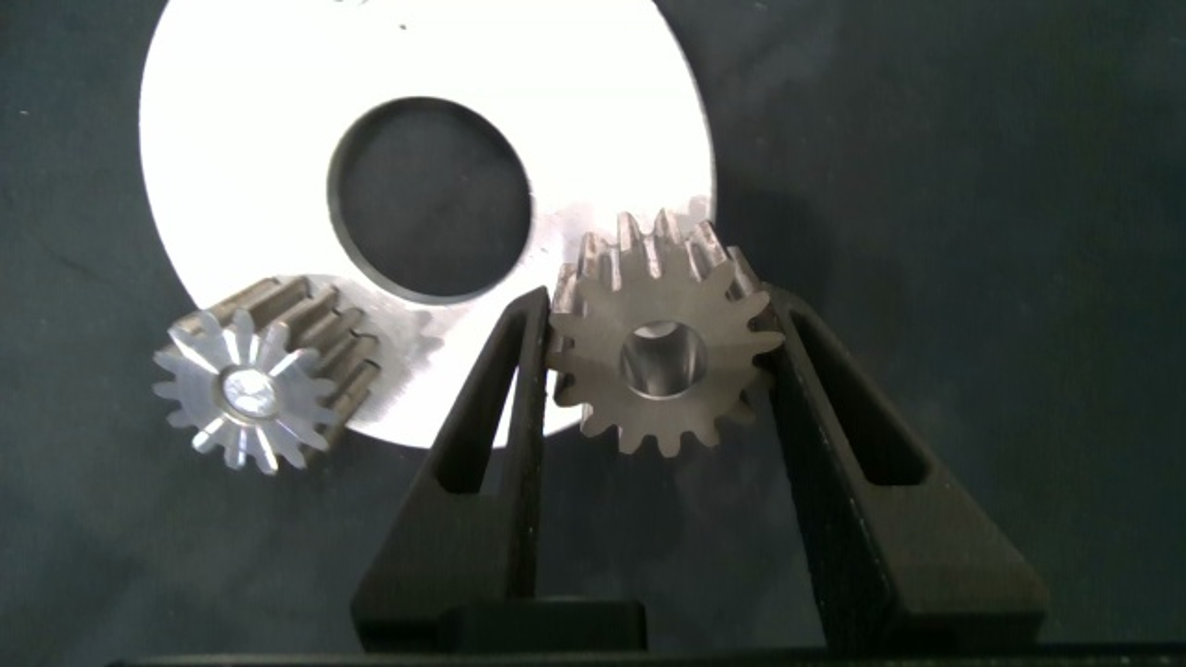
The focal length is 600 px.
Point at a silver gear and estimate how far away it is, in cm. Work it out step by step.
Location: (660, 297)
Opposite edges: (553, 311), (755, 357)
Size in the image = sqrt((755 - 553)^2 + (357 - 311)^2) = 207 px
Real size: about 3.5 cm
Depth = focal length * real size / size in the image = 600 * 3.5 / 207 = 10.1 cm
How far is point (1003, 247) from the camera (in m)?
0.15
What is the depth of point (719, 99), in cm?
14.3
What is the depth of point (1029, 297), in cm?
16.0
